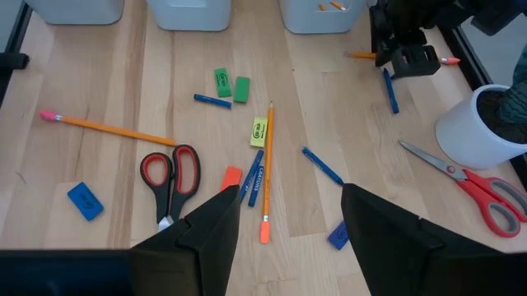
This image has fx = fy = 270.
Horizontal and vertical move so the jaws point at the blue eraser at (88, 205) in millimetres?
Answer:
221 millimetres left; 117 millimetres down.
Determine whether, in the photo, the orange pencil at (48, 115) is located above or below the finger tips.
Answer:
Above.
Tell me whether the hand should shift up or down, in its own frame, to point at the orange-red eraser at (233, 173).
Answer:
Down.
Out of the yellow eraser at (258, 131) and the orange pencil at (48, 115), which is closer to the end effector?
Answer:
The yellow eraser.
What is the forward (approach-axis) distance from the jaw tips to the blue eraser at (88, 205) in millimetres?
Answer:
Approximately 174 millimetres.
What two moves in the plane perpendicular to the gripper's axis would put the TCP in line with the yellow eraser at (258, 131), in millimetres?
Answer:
19 millimetres left; 53 millimetres down.
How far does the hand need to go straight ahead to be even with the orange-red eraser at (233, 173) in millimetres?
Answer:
Approximately 218 millimetres.
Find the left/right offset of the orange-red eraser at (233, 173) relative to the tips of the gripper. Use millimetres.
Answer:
52 millimetres left.
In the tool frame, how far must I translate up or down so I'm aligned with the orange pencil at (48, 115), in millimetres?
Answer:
26 millimetres down.
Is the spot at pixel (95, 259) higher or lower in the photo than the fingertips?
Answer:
Lower.
